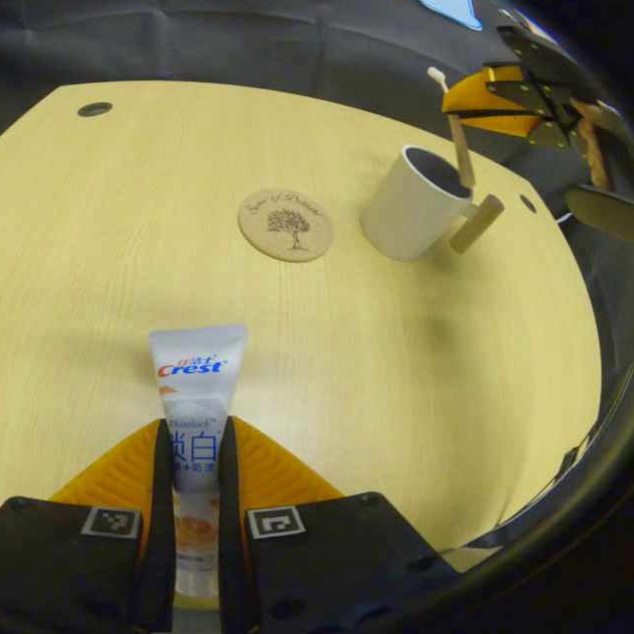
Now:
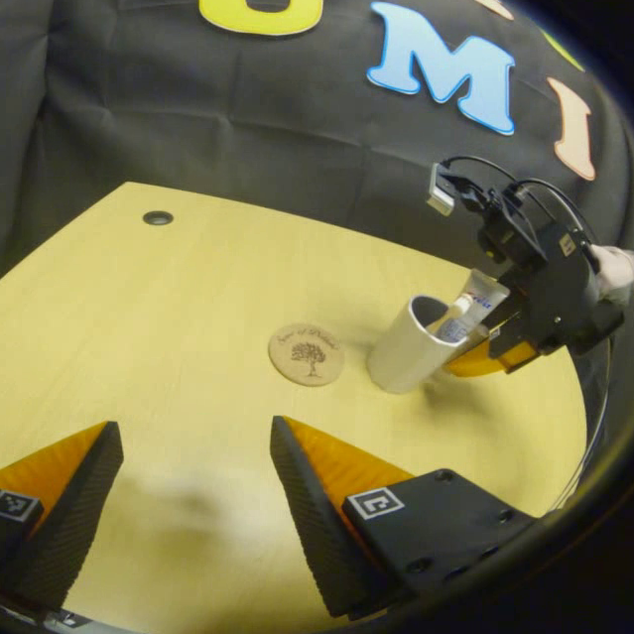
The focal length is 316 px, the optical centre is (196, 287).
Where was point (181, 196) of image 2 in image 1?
[118, 86]
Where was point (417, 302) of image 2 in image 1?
[411, 152]
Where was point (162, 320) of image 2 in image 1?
[107, 209]
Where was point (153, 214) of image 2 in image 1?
[89, 107]
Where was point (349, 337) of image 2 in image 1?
[334, 200]
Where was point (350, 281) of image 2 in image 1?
[325, 145]
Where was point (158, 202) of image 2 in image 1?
[93, 96]
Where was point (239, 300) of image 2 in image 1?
[196, 173]
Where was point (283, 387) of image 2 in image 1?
[262, 265]
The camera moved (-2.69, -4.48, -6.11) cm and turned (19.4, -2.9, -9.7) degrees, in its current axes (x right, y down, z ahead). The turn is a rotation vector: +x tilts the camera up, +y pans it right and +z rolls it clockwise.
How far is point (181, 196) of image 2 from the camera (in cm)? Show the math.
In image 1: (118, 86)
Lens distortion: too large to triangulate
Depth by eye ≈ 72.1 cm
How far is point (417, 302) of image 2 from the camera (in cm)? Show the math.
In image 1: (411, 152)
Lens distortion: too large to triangulate
Depth by eye ≈ 30.2 cm
